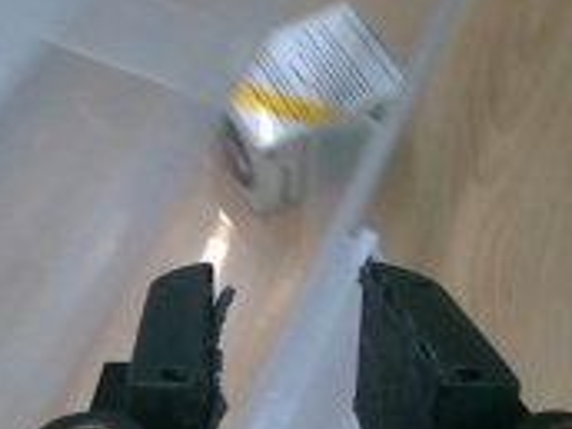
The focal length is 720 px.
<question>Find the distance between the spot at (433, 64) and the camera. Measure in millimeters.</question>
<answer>Roughly 329 millimeters from the viewpoint.</answer>
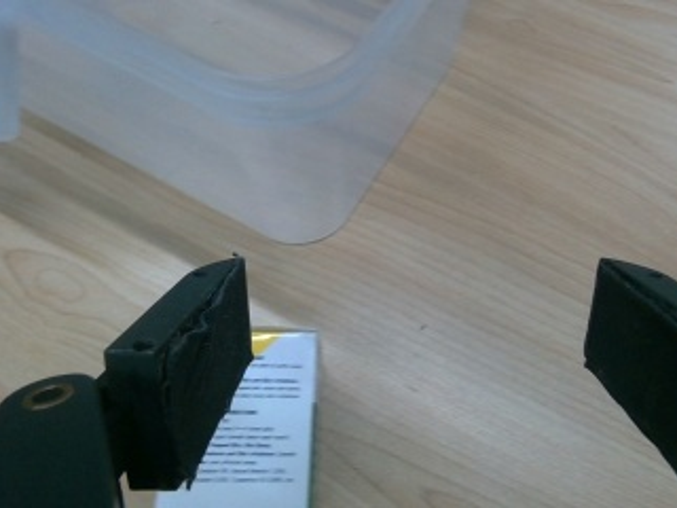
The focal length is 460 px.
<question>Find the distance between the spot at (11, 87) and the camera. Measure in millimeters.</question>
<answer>Roughly 174 millimeters from the viewpoint.</answer>
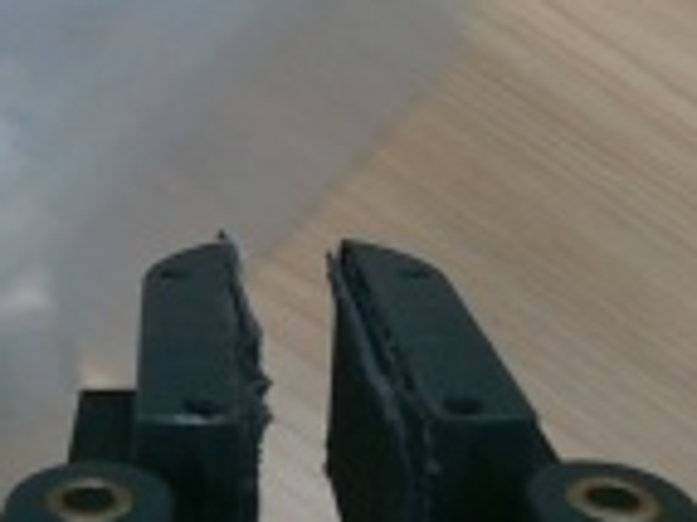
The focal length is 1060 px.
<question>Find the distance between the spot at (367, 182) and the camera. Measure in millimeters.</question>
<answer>Roughly 233 millimeters from the viewpoint.</answer>
